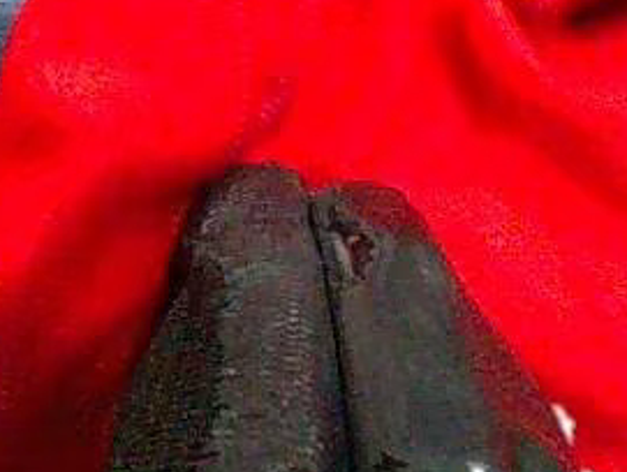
Q: What's the as-the-crow-flies distance from the surface at (593, 116) to the surface at (153, 204)? [cm]
A: 5.6
Q: Along the viewing direction, how far away is the surface at (429, 248)? [cm]
A: 7.5
Q: How much depth separates the surface at (234, 33) from the surface at (605, 3)? [cm]
A: 3.3
Q: How far into the scene is the surface at (574, 315), counting from the camera? [cm]
A: 10.5
Q: Depth reading at the surface at (491, 42)? [cm]
A: 11.4
Q: Need depth of the surface at (153, 204) from the camera. [cm]
A: 8.0
Q: Please tell me the depth of the surface at (593, 116) as seen from the camera. [cm]
A: 11.0
Q: What's the as-the-crow-flies distance from the surface at (234, 33) to the surface at (574, 315)? [cm]
A: 4.7
